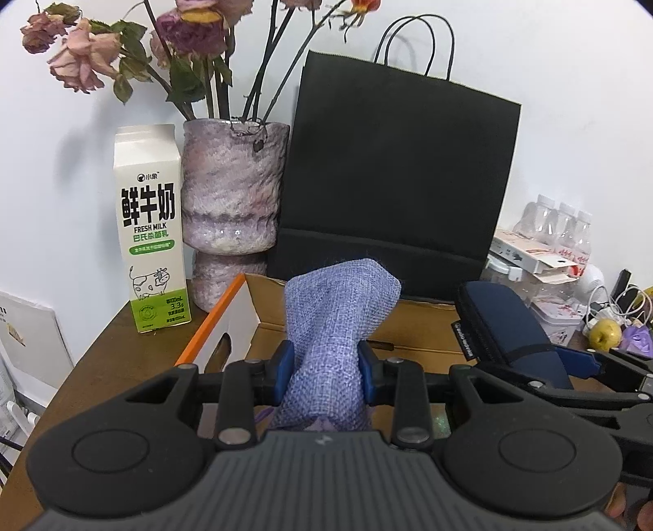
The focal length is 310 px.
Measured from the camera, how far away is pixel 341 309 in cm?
15.4

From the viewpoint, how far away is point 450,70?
33.1 cm

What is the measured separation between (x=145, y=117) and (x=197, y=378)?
0.440 m

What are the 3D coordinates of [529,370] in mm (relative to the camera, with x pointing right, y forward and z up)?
(113, 134, -54)

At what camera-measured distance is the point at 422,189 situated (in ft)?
1.005

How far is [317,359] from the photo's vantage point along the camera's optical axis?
0.391 ft

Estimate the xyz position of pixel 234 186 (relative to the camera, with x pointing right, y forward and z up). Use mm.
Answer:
(-90, 289, 87)

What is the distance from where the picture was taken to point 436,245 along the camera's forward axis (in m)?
0.330

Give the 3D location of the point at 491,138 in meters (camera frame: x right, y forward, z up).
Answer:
(0.182, 0.273, 0.146)

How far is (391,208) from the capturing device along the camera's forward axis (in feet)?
1.041

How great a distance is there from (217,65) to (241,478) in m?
0.301

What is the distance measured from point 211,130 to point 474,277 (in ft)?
1.107

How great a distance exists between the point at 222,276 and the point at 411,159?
24.9 cm

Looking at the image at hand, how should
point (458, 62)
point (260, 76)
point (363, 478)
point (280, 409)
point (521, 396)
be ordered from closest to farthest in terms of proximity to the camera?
point (363, 478) → point (521, 396) → point (280, 409) → point (260, 76) → point (458, 62)

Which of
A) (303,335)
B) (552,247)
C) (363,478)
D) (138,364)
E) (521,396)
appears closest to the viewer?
(363,478)

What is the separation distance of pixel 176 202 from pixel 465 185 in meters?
0.307

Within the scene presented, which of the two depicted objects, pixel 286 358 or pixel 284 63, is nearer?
pixel 286 358

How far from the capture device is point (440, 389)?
93 millimetres

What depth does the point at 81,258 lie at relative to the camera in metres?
0.446

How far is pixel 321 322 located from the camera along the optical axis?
0.148m

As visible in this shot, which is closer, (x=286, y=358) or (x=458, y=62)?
(x=286, y=358)

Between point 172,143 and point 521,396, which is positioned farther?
point 172,143

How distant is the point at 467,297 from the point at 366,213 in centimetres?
16.8
